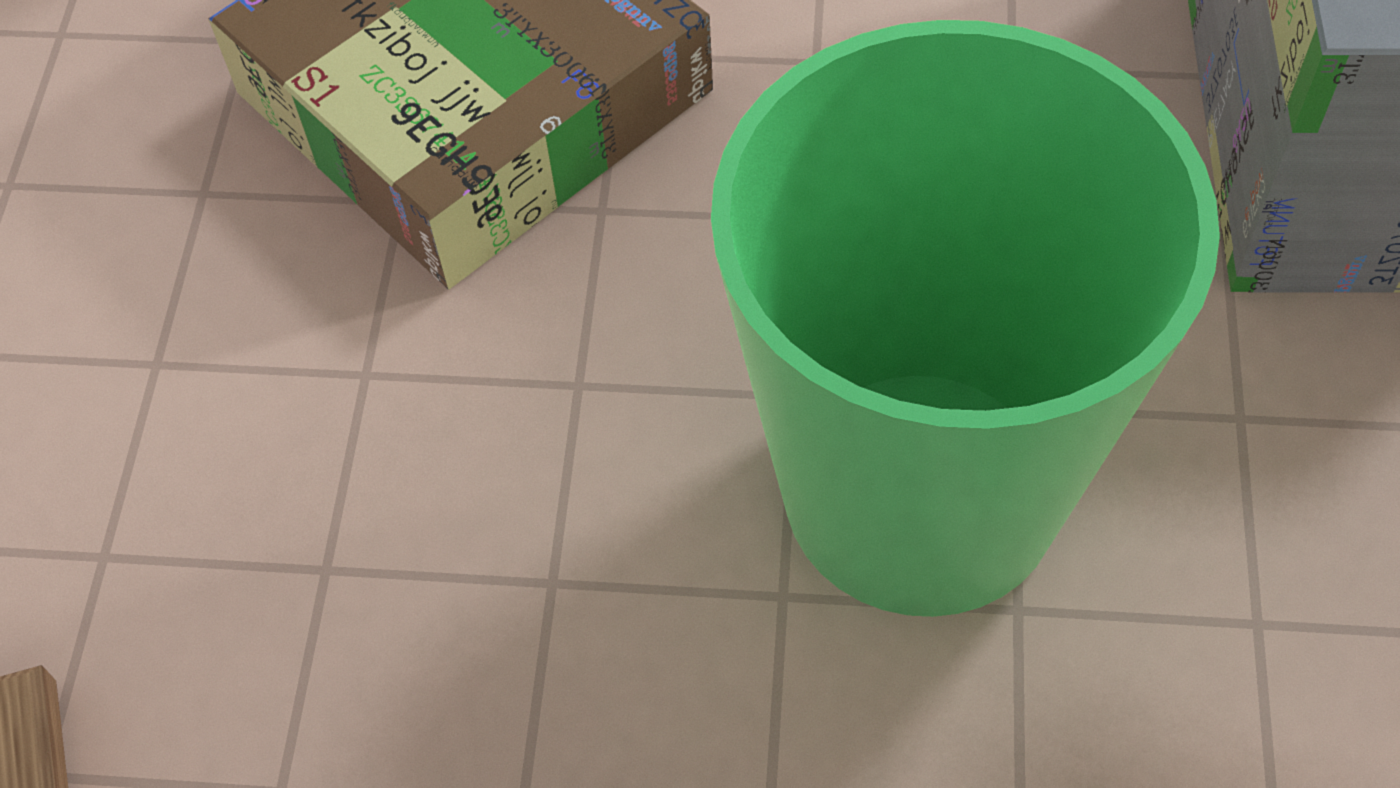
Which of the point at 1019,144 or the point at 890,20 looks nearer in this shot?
the point at 1019,144

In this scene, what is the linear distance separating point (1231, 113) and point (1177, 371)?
2.28 inches

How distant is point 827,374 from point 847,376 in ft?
0.326

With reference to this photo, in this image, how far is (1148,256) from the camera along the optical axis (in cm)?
30.3

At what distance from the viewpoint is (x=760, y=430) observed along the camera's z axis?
374 mm

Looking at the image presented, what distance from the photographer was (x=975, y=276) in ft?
1.140

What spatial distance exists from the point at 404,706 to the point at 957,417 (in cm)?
13.7

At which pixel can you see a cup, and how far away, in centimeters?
(954,291), 35.2 centimeters

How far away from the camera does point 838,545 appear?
33.0 cm

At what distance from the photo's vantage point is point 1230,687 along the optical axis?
1.119ft

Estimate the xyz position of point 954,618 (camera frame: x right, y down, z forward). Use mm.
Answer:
(50, 44, 350)

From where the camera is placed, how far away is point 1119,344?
0.318 meters

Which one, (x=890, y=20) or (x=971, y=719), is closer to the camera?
(x=971, y=719)

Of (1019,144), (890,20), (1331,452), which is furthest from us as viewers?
(890,20)

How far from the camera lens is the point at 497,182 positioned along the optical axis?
0.380 meters

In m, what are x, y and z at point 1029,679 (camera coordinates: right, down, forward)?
(0.063, 0.055, 0.343)

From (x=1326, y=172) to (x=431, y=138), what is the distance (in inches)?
7.17

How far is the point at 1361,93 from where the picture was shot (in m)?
0.329
